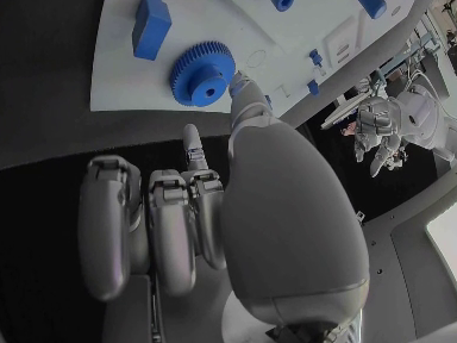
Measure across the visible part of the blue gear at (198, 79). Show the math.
True size ≈ 5.6 cm
Edges: (186, 105), (217, 42)
Size in the image = √((217 - 186)² + (105 - 42)²) = 70 px
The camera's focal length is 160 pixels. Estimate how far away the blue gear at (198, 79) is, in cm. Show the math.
Depth = focal length · true size / size in the image = 160 · 5.6 / 70 = 12.8 cm
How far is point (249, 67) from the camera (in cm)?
16.5
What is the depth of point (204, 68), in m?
0.118
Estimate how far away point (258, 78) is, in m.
0.195
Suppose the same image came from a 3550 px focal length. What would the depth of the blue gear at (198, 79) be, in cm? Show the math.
Depth = focal length · true size / size in the image = 3550 · 5.6 / 70 = 284.0 cm
